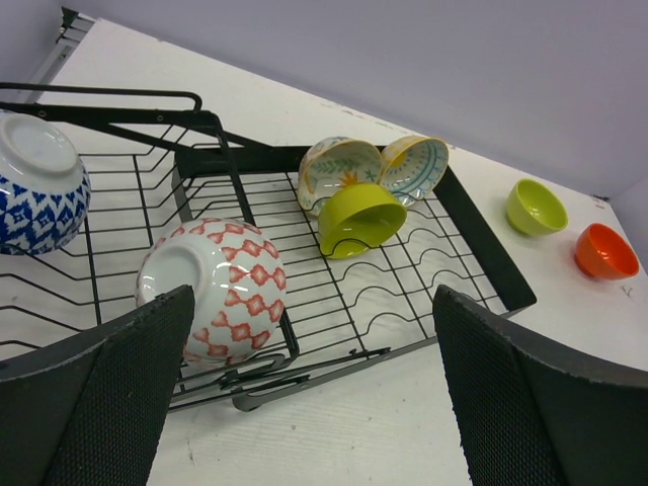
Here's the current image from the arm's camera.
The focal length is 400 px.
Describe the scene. A wire dish rack stands on a white surface, holding several patterned and plain bowls tipped on their sides or upside down. Two small, plain bowls sit on the surface to the right of the rack. Dark gripper fingers reach in from the bottom of the view.
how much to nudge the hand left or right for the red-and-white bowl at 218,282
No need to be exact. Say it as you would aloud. Left by six centimetres.
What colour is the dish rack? Black
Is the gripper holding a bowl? No, there is nothing between the gripper's fingers.
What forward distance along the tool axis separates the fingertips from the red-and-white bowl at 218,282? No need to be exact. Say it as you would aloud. Seven centimetres.
